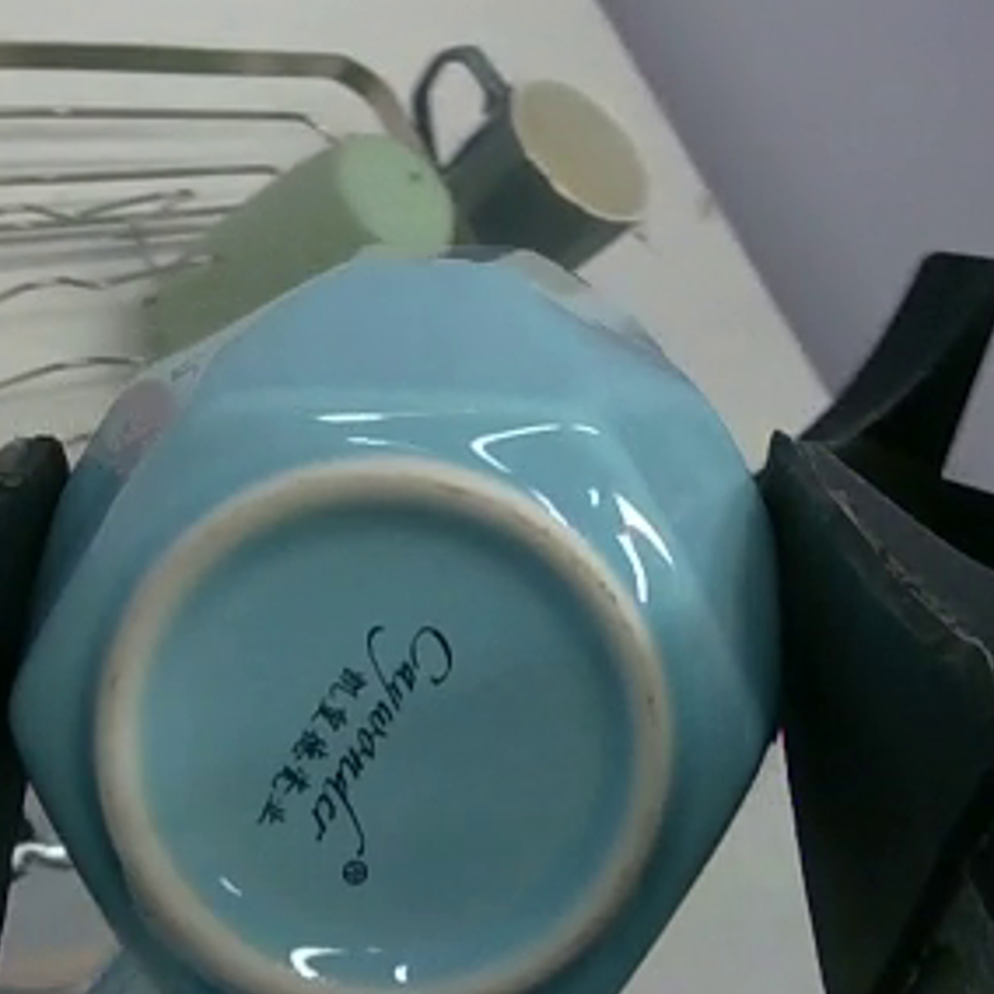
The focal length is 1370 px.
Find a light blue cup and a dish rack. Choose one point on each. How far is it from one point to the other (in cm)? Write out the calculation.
Light blue cup: pixel (400, 684), depth ≈ 11.3 cm
Dish rack: pixel (64, 169), depth ≈ 57.6 cm
Gap in the image plane ≈ 19.4 cm
Depth gap = 57.6 - 11.3 = 46.3 cm
Total distance = √(gap in the image plane² + depth gap²) = √(19.4² + 46.3²) = 50.2 cm
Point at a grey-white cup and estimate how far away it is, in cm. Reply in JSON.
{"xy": [547, 176], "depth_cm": 59.1}
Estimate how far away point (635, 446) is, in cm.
12.5
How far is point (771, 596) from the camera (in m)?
0.132
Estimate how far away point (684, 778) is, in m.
0.115
